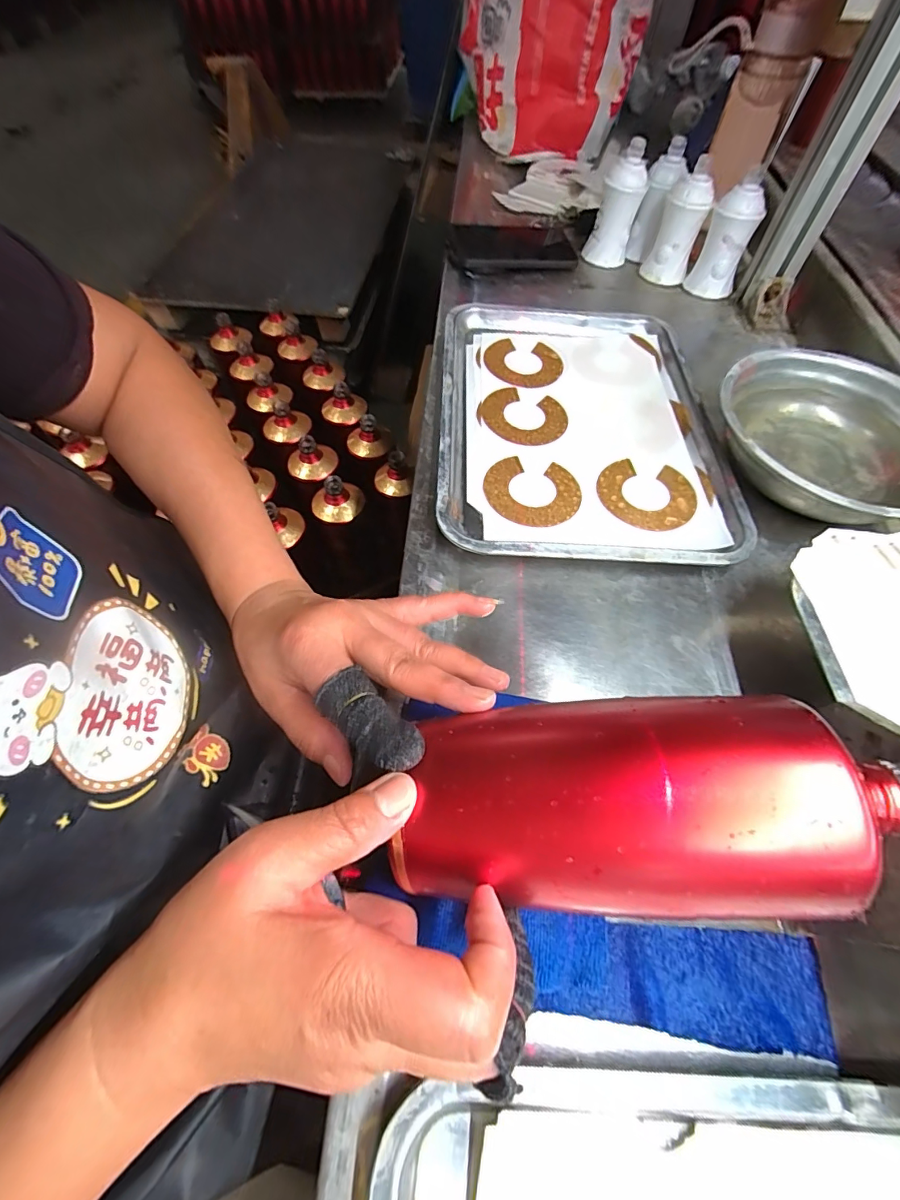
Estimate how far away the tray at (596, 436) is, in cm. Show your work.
Opposite edges: (435, 520), (753, 520)
Physical size: about 30.3 cm
Size in pixels = 753 - 435 = 318 px
Focal length: about 460 px
Distance = focal length * physical size / size in pixels = 460 * 30.3 / 318 = 43.8 cm
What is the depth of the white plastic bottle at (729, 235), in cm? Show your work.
Opposite edges: (758, 170), (702, 299)
Physical size: about 17.2 cm
Size in pixels = sqrt((758 - 702)^2 + (299 - 170)^2) = 141 px
Distance = focal length * physical size / size in pixels = 460 * 17.2 / 141 = 56.1 cm
